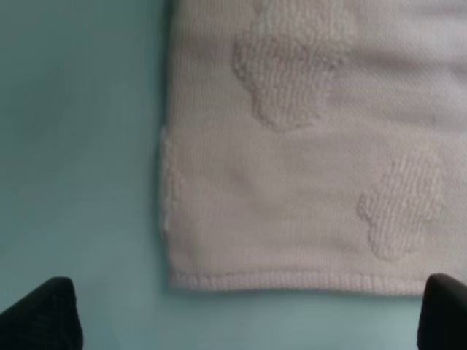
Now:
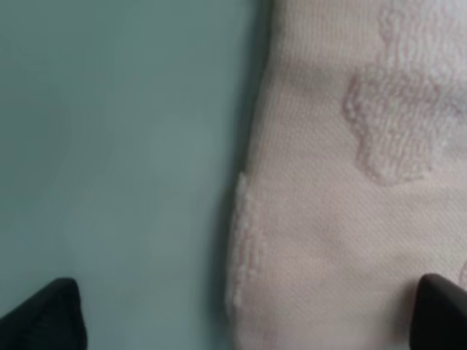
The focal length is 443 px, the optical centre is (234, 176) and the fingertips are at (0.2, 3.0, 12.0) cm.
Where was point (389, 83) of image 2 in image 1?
[263, 46]
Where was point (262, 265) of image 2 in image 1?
[182, 197]
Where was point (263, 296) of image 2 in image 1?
[184, 222]
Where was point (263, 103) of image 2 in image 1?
[171, 68]
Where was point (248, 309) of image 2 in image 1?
[174, 233]
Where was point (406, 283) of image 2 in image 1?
[310, 214]
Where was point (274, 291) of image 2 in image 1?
[193, 219]
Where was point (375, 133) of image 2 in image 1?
[262, 88]
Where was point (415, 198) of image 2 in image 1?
[308, 142]
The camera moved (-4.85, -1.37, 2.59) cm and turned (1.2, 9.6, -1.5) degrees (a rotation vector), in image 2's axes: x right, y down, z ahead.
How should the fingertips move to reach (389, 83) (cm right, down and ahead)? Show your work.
In image 1: (263, 46)
Lens distortion: small
Corrected for the turn = (263, 46) rotated by (-1.2, -9.6, 1.5) degrees = (192, 56)
Disparity in x = 192 - 389 = -197 px
Pixels from centre = 192 - 234 = -42 px
Depth = (focal length · move right - pixels from centre · move ahead) / disparity = (443 · (-4.85) - (-42) · 2.59) / (-197) = (-2148.55 - (-108.78)) / (-197) = -2039.77 / (-197) = 10.4 cm
Right of the camera = (x - centre x) · depth / focal length = (389 - 234) · 10.4 / 443 = 3.6 cm
Down from the camera = (y - centre y) · depth / focal length = (83 - 176) · 10.4 / 443 = -2.2 cm
Offset = (right, down, depth) - fingertips = (3.6, -2.2, 10.4) - (0.2, 3.0, 12.0) = (3.4, -5.2, -1.6) cm
Would the fingertips close on that exact spot? no
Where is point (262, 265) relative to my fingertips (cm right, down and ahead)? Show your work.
In image 1: (182, 197)
Lens distortion: small
Corrected for the turn = (182, 197) rotated by (-1.2, -9.6, 1.5) degrees = (104, 205)
Disparity in x = 104 - 262 = -158 px
Pixels from centre = 104 - 234 = -130 px
Depth = (focal length · move right - pixels from centre · move ahead) / disparity = (443 · (-4.85) - (-130) · 2.59) / (-158) = (-2148.55 - (-336.7)) / (-158) = -1811.85 / (-158) = 11.5 cm
Right of the camera = (x - centre x) · depth / focal length = (262 - 234) · 11.5 / 443 = 0.7 cm
Down from the camera = (y - centre y) · depth / focal length = (265 - 176) · 11.5 / 443 = 2.3 cm
Offset = (right, down, depth) - fingertips = (0.7, 2.3, 11.5) - (0.2, 3.0, 12.0) = (0.5, -0.7, -0.5) cm
Would the fingertips close on that exact spot? yes
